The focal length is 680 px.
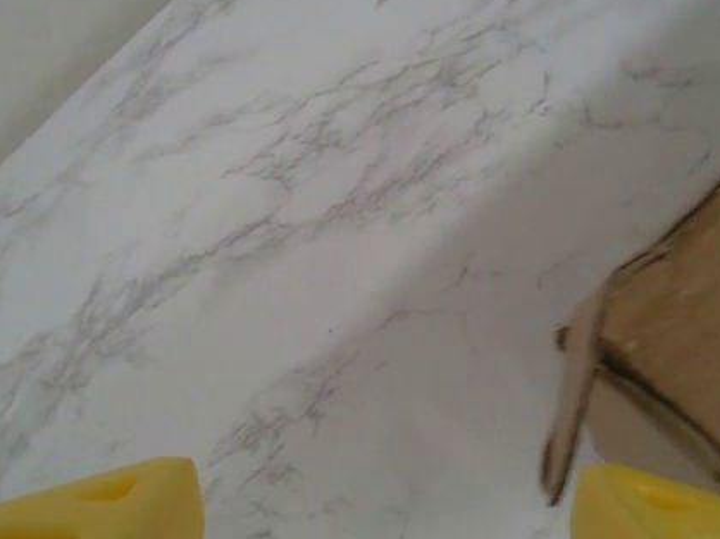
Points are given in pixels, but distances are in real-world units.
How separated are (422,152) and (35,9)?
321 mm

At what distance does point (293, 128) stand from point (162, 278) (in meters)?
0.13

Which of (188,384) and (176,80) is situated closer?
(188,384)

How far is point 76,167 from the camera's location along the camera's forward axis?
502 mm

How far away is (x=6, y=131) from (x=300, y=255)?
30.4 cm

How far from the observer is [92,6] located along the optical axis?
52.7 centimetres

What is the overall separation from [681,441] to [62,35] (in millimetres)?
534

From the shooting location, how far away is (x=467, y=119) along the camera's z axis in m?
0.39

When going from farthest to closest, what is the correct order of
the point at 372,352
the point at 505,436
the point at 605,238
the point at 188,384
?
the point at 188,384 > the point at 372,352 > the point at 605,238 > the point at 505,436

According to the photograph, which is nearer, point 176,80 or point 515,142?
point 515,142

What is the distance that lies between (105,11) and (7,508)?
0.54 metres

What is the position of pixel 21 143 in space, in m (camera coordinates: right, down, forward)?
(-0.267, -0.099, 0.541)

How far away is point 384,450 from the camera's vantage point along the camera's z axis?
0.32 metres

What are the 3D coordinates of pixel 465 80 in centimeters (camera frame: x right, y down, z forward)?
(6.3, -11.2, 40.0)

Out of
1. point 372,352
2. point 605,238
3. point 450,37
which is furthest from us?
point 450,37

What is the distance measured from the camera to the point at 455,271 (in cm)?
35.0

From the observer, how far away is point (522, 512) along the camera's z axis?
11.34 inches

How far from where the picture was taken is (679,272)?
14.7cm

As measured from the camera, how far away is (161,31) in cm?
53.4

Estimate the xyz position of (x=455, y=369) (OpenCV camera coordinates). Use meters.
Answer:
(0.047, 0.049, 0.327)

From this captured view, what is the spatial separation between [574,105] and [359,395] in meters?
0.19

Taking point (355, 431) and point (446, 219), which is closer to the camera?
point (355, 431)

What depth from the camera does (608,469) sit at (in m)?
0.09
